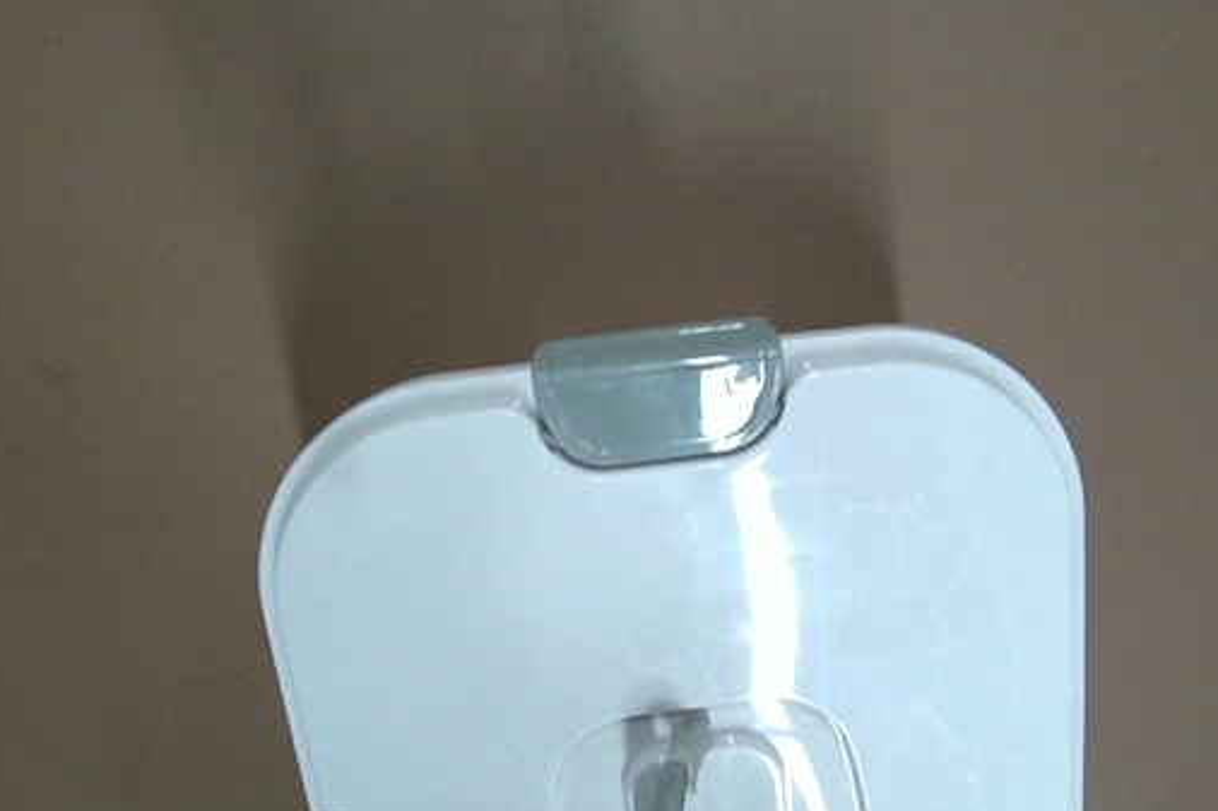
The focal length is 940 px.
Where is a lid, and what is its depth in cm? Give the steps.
Position in the image: (627, 718)
Opposite edges: (287, 706), (1081, 706)
Span in the image = 1081 − 287 = 794 px
True span ≈ 23.7 cm
Depth = focal length × true span ÷ span in the image = 940 × 23.7 ÷ 794 = 28.1 cm
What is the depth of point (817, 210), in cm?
38.2
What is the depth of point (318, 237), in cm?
37.1
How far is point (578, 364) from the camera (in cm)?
24.1
